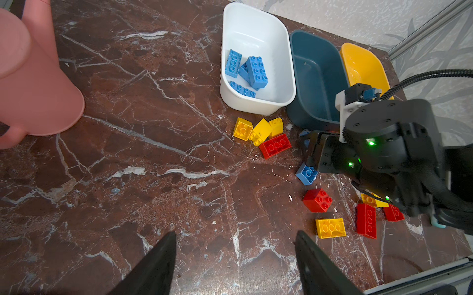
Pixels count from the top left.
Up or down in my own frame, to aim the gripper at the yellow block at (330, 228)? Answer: Down
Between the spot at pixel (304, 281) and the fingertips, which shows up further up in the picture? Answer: The fingertips
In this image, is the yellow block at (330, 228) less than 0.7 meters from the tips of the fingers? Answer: Yes
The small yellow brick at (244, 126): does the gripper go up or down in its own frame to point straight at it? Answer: Down
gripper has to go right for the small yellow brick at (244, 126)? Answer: Yes
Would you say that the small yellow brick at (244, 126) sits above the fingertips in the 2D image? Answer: Yes
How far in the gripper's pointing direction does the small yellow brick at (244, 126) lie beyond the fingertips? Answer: ~255 millimeters
